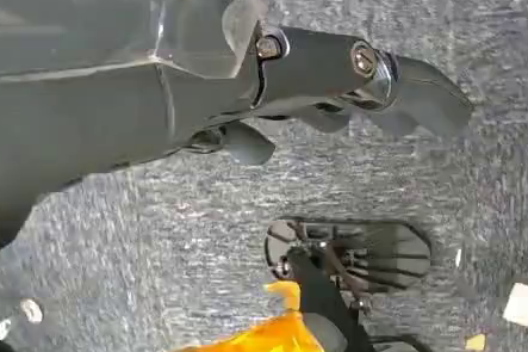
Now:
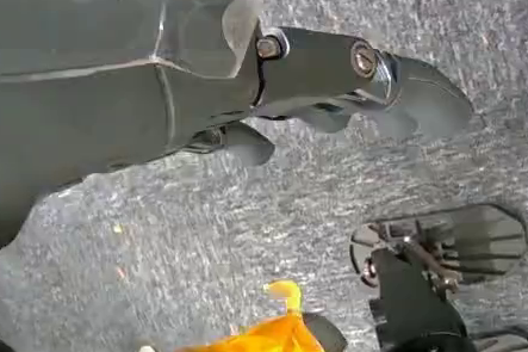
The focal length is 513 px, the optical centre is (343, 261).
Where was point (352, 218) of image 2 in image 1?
[271, 211]
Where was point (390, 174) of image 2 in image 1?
[315, 177]
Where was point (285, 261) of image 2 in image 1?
[197, 240]
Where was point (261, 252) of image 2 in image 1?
[173, 226]
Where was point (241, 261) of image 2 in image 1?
[149, 232]
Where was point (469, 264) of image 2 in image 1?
[375, 274]
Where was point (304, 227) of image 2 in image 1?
[221, 210]
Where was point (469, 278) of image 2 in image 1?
[373, 287]
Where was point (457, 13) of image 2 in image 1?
[404, 40]
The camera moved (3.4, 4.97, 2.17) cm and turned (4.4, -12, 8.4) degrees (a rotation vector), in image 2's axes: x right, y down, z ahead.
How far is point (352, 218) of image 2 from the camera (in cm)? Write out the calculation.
Match in image 1: (271, 211)
Lens distortion: small
Corrected for the turn = (271, 211) rotated by (-4.4, 12, -8.4) degrees = (375, 254)
Disparity in y = 254 − 218 = 36 px
Pixels from centre = 254 − 261 = -7 px
Depth = (focal length × move down − pixels from centre × move ahead) / disparity = (513 × 4.97 − (-7) × 2.17) / 36 = (2549.61 − (-15.19)) / 36 = 2564.8 / 36 = 71.2 cm
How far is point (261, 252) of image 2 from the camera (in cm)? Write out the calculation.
Match in image 1: (173, 226)
Lens distortion: small
Corrected for the turn = (173, 226) rotated by (-4.4, 12, -8.4) degrees = (286, 283)
Disparity in y = 283 − 252 = 31 px
Pixels from centre = 283 − 261 = 22 px
Depth = (focal length × move down − pixels from centre × move ahead) / disparity = (513 × 4.97 − 22 × 2.17) / 31 = (2549.61 − 47.74) / 31 = 2501.87 / 31 = 80.7 cm
